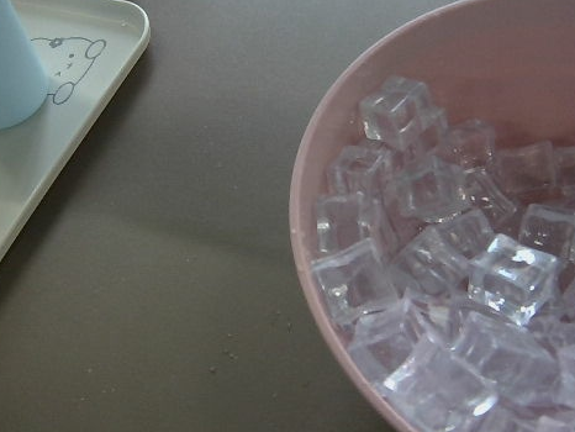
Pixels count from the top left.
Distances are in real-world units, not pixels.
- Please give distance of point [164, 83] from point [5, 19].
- 97 millimeters
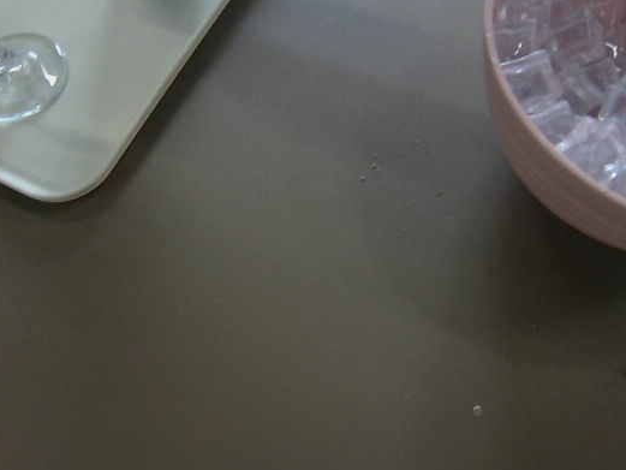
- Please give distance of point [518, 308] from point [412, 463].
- 97 millimeters
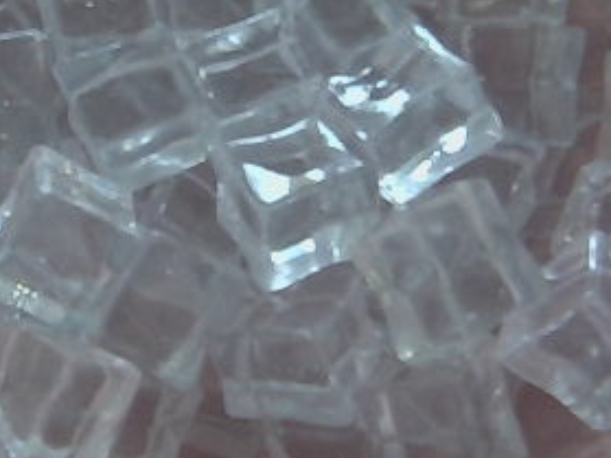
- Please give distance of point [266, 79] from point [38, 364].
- 67 millimeters
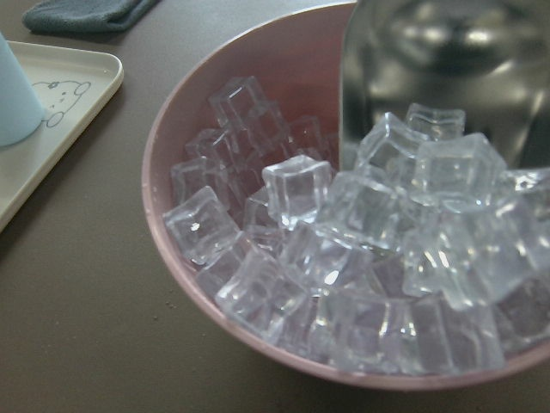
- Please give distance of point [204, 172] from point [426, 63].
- 108 millimeters
